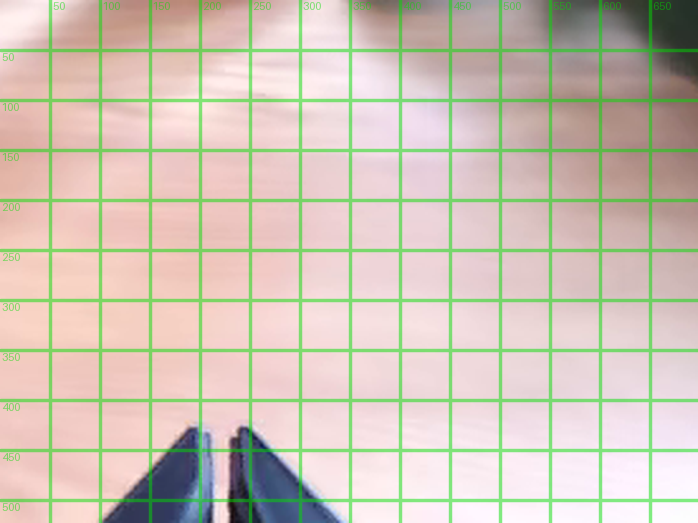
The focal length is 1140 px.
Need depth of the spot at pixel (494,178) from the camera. It's about 32.9 cm away.
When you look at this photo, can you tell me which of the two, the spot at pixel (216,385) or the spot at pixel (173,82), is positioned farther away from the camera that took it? The more distant is the spot at pixel (173,82).
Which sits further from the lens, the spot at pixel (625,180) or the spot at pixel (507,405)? Looks like the spot at pixel (625,180).
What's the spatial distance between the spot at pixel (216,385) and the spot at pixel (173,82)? Close to 12.2 cm.
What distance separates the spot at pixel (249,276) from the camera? Approximately 30.0 cm.
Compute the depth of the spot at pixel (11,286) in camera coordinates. That's 29.6 cm.
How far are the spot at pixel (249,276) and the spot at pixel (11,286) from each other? roughly 6.3 cm
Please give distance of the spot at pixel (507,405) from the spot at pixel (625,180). It comes to 8.7 cm.
